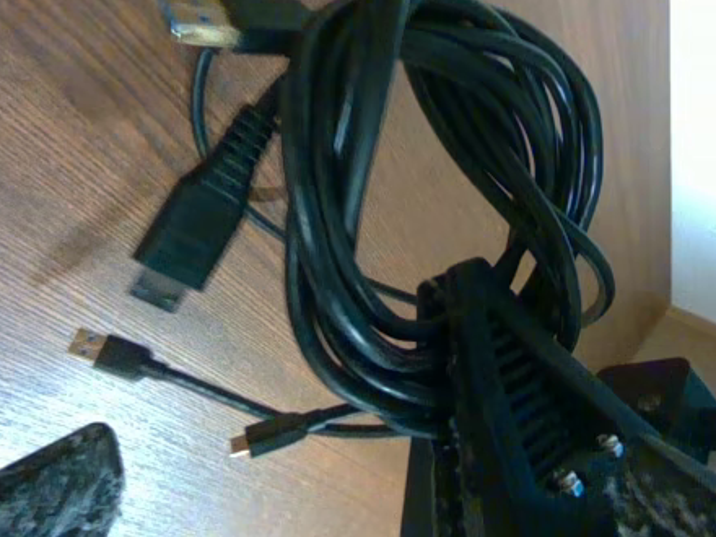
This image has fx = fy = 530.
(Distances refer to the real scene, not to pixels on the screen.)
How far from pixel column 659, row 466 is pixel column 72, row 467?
Just about 92 millimeters.

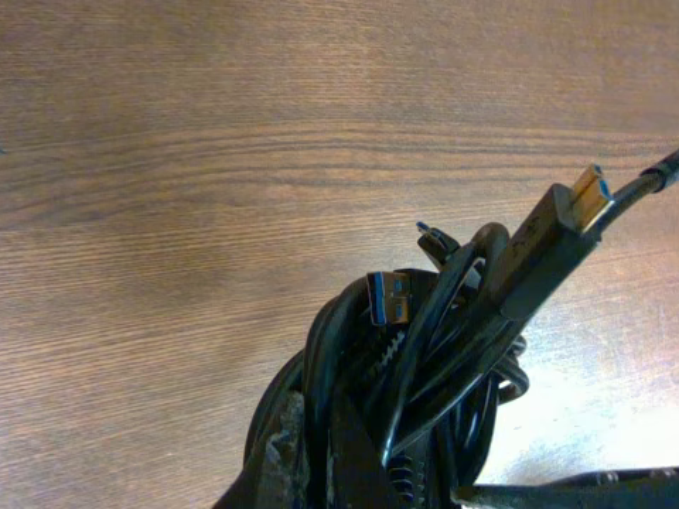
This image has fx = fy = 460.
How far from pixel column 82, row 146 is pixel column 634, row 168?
Just about 395 millimeters.

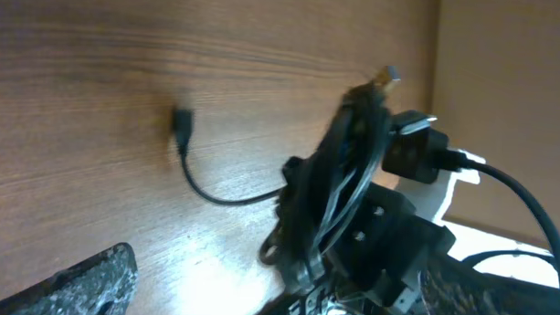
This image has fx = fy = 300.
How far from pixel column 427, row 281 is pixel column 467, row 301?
Just about 19 millimeters.

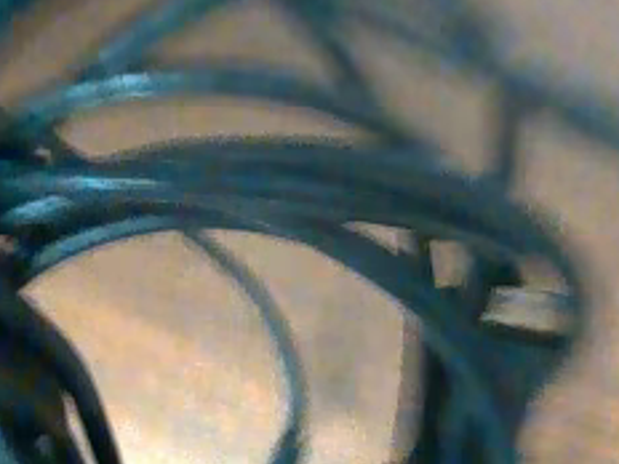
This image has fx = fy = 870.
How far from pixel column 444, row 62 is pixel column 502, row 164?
Just about 65 millimeters.

